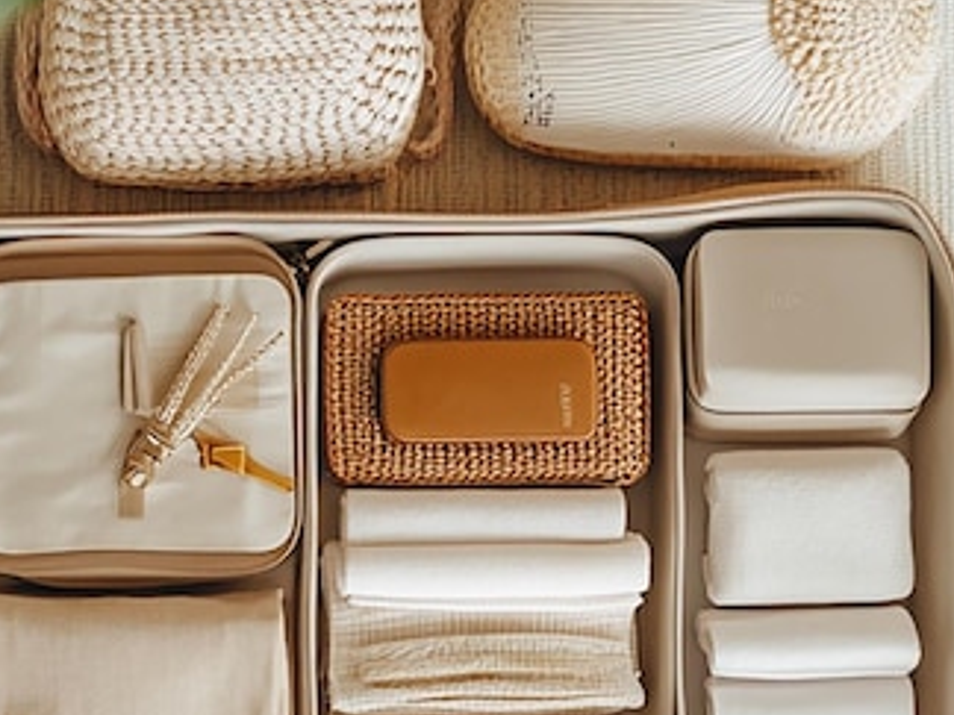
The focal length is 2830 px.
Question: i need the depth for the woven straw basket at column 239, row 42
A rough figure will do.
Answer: 4 feet.

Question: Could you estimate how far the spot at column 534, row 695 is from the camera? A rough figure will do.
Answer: 4 feet.

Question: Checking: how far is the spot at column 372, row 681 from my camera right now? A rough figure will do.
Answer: 4 feet.

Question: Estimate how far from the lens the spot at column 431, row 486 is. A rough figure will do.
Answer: 4 feet.

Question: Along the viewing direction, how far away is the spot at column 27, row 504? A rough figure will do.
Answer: 4 feet.

